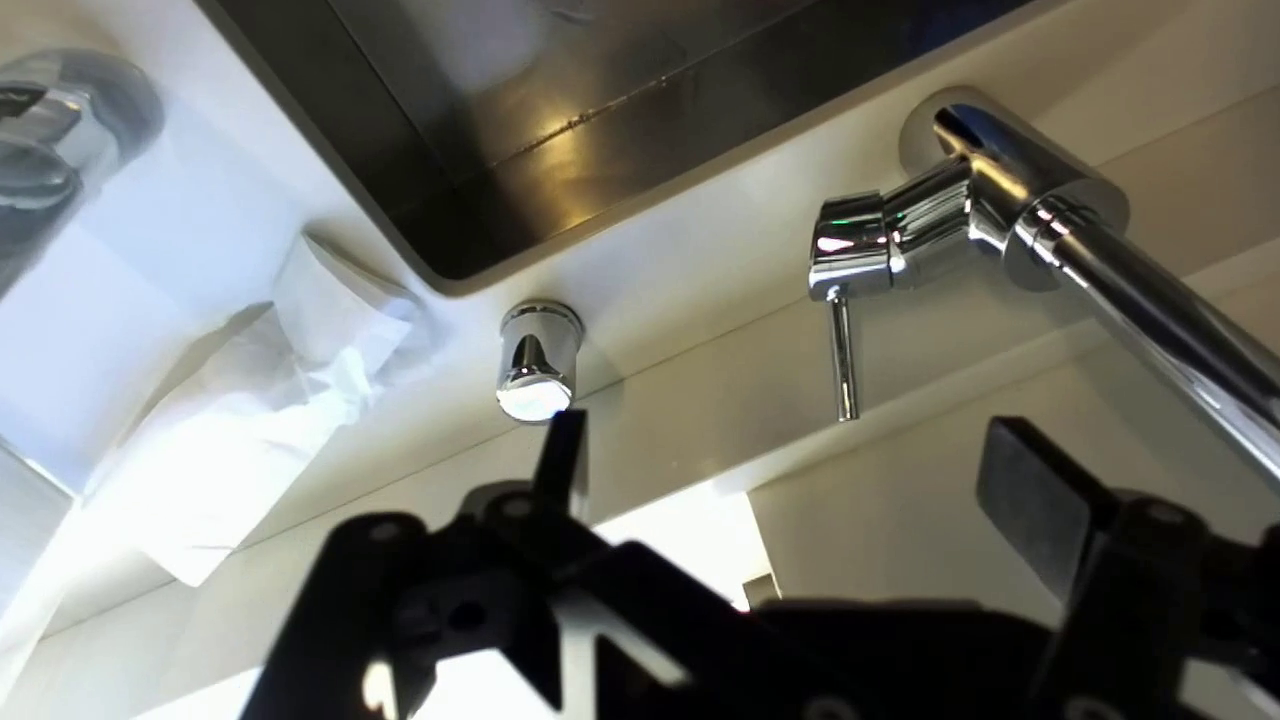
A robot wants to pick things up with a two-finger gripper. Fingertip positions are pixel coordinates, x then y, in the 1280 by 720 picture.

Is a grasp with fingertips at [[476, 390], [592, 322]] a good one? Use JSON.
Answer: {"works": true}

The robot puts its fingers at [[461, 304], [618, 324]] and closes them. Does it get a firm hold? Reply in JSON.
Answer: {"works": false, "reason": "slips"}

